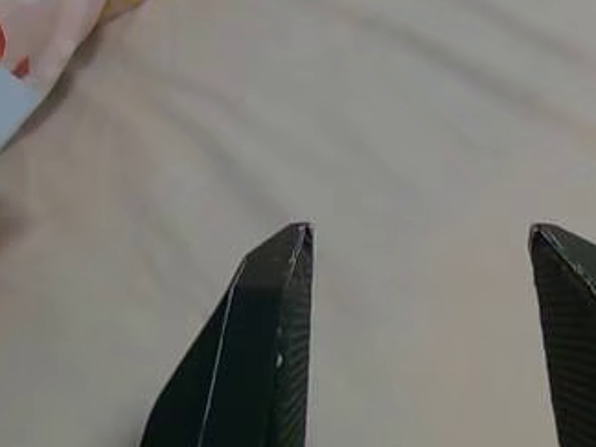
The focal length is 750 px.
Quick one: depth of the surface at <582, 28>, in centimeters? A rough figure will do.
~38 cm
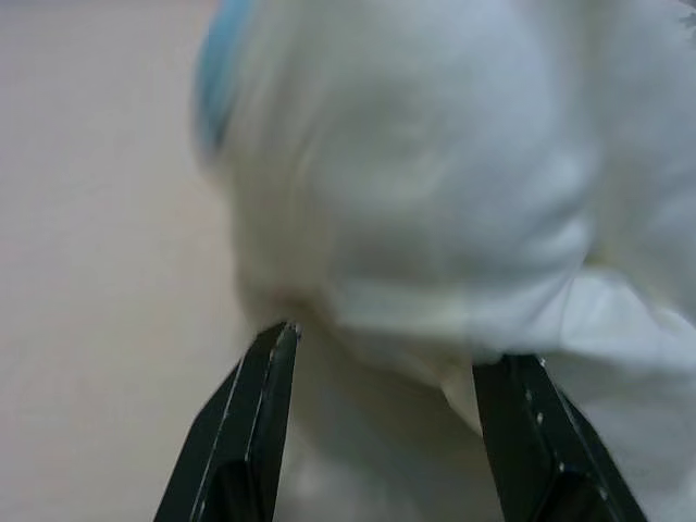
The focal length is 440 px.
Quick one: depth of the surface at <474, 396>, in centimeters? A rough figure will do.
~9 cm
